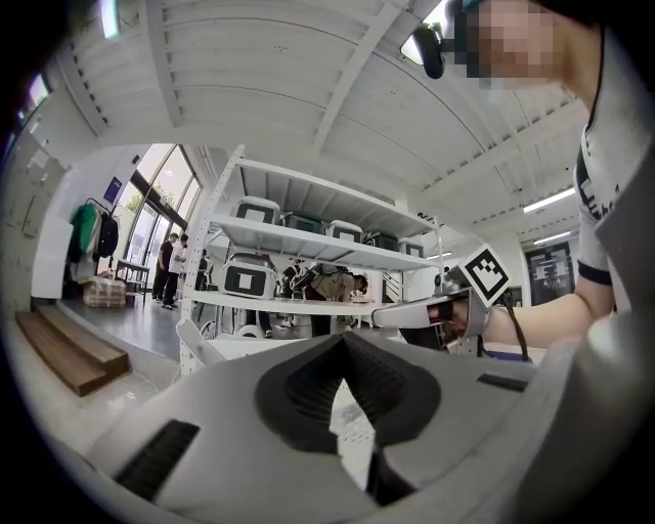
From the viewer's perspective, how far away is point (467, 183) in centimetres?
189.1

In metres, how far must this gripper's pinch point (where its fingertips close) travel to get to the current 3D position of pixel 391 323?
0.095

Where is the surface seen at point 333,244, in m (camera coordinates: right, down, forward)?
(-0.010, -0.097, 0.933)

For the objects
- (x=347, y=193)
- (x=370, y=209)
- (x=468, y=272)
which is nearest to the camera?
(x=468, y=272)

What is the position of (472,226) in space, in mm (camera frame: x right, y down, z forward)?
(3443, -835, 3062)

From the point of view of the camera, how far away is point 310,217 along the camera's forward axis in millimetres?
1053

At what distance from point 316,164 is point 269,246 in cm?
121.7

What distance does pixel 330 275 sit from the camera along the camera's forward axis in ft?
5.485

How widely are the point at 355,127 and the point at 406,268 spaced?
5.493ft

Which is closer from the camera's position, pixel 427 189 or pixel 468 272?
pixel 468 272

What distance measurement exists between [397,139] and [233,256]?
2.048 meters

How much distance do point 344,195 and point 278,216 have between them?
0.518 meters

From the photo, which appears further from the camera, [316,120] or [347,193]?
[316,120]

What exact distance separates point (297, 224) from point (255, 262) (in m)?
0.367

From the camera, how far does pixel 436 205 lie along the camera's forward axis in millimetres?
2451

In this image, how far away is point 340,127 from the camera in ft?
4.626

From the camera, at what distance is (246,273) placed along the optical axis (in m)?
0.786

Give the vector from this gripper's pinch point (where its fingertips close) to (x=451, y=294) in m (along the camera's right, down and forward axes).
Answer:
(0.137, -0.011, 0.053)

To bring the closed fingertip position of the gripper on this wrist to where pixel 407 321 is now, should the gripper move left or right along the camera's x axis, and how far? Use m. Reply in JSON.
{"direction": "right", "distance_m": 0.081}

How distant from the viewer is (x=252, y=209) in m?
0.874

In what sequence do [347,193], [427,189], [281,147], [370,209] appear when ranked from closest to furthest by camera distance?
[347,193] → [370,209] → [281,147] → [427,189]

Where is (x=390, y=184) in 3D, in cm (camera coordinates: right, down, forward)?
(80.9, -109.7, 204.4)

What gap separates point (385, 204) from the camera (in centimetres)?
119.9

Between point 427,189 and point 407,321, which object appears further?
point 427,189

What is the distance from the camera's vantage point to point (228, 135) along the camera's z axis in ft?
4.240

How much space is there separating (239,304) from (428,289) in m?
5.644

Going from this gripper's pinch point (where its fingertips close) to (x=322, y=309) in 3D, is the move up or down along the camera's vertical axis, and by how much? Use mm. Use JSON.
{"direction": "down", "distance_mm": 214}
